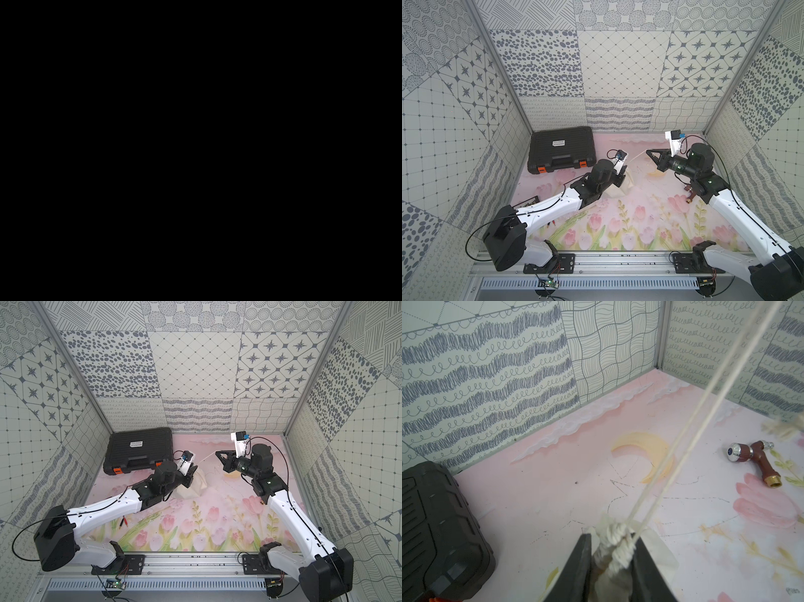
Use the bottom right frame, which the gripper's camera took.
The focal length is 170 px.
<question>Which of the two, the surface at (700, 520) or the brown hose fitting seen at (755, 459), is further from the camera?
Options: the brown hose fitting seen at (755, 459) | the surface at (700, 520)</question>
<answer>the brown hose fitting seen at (755, 459)</answer>
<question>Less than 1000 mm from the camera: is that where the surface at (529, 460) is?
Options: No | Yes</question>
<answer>Yes</answer>
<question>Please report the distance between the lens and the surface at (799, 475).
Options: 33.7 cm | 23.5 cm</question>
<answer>33.7 cm</answer>
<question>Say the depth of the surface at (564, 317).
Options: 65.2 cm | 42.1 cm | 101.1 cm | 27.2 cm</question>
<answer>42.1 cm</answer>
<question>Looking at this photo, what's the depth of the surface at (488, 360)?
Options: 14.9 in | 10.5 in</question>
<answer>14.9 in</answer>
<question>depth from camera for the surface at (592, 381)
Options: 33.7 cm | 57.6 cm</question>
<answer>57.6 cm</answer>
